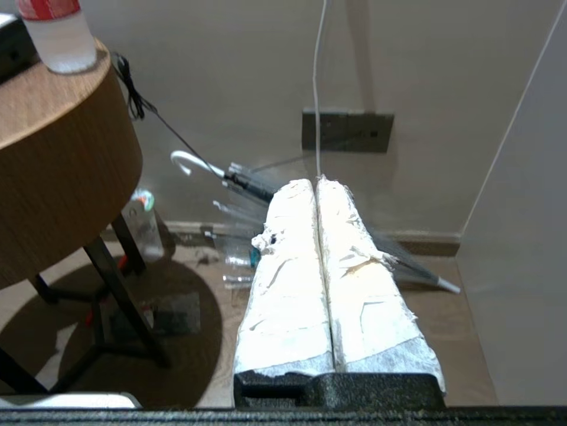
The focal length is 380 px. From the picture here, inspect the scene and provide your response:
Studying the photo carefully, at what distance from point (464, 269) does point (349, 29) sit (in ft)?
2.05

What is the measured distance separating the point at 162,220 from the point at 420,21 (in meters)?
0.74

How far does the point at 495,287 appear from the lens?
76.1cm

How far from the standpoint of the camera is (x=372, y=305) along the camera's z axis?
0.240 ft

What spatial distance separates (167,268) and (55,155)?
0.64 metres

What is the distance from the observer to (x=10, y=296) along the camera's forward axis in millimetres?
942

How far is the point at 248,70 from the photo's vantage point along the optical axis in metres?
0.68

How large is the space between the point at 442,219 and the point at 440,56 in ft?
1.34

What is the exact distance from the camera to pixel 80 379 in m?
0.78

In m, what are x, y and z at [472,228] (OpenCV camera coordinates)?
(0.438, 0.037, 0.882)

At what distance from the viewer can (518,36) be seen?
61.4 centimetres

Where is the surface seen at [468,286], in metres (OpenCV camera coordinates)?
(0.433, 0.173, 0.892)

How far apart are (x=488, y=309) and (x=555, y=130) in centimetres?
38.3

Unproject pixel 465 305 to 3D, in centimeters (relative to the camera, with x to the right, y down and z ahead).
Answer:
(42.5, 21.5, 88.6)

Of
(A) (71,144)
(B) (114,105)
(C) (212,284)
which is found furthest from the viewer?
(C) (212,284)

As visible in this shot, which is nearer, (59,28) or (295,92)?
(59,28)

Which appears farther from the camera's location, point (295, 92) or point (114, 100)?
point (295, 92)

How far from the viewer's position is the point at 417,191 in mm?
860

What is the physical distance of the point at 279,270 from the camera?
0.08 metres

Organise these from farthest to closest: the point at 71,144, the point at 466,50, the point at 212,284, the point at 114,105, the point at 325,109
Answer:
the point at 212,284
the point at 325,109
the point at 466,50
the point at 114,105
the point at 71,144

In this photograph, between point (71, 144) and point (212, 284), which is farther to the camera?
point (212, 284)

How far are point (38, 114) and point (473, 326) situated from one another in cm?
89.4

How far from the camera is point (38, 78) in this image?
1.502ft
